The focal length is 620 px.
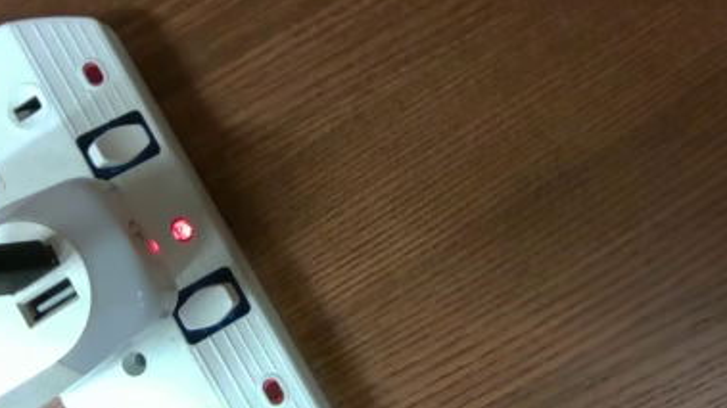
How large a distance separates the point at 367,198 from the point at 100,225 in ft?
0.273

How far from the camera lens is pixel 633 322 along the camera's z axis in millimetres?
194

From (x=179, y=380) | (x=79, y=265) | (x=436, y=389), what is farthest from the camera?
(x=436, y=389)

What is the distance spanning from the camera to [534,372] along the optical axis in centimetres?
19.4

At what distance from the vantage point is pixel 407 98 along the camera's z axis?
0.198 meters

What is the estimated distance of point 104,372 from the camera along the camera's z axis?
6.72 inches

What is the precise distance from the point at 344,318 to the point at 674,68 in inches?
4.93

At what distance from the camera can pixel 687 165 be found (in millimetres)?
195

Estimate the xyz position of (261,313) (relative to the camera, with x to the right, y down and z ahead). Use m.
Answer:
(-0.030, 0.032, 0.178)

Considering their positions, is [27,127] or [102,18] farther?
[102,18]

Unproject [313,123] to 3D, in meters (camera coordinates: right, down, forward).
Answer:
(-0.016, -0.025, 0.198)

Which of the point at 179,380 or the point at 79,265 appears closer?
the point at 79,265

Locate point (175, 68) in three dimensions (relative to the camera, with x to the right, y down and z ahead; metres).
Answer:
(-0.061, -0.044, 0.200)

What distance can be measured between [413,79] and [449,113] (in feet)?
0.051

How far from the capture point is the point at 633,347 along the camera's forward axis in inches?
7.62

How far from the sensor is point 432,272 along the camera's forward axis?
195 mm

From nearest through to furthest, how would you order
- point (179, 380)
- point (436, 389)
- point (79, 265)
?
point (79, 265), point (179, 380), point (436, 389)

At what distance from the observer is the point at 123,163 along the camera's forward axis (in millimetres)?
176

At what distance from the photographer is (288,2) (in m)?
0.200

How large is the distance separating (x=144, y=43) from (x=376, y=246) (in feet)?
0.330

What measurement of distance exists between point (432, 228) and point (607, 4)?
0.086m

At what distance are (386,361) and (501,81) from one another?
94 mm

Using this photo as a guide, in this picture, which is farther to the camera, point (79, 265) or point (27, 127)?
point (27, 127)
